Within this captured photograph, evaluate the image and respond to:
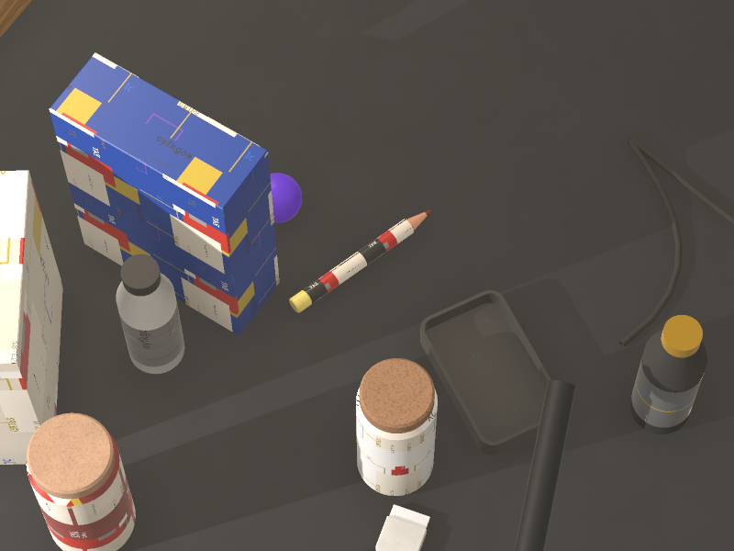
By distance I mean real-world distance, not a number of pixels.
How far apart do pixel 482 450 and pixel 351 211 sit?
24.5cm

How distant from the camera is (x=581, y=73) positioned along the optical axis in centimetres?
191.2

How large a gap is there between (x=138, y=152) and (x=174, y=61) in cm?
31.7

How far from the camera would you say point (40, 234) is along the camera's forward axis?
1696mm

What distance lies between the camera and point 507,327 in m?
1.800

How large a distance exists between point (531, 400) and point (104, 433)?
0.371 meters

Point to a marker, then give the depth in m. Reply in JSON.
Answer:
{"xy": [356, 263], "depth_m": 1.814}

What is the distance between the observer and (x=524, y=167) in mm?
1870

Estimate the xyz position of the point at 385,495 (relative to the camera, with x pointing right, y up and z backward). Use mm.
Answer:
(15, -177, -1738)

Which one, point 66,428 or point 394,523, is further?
point 394,523

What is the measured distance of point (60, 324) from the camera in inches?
70.81

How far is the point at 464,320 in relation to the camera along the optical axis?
1.803 metres

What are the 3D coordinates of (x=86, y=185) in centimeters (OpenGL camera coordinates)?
(-22.3, 7.1, -172.2)

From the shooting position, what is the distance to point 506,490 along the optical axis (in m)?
1.739

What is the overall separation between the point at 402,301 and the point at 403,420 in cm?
22.2

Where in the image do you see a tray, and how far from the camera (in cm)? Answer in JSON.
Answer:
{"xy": [487, 370], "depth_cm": 178.2}

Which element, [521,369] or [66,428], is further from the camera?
[521,369]

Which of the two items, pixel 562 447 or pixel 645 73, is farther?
pixel 645 73

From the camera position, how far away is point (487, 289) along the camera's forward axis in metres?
1.818
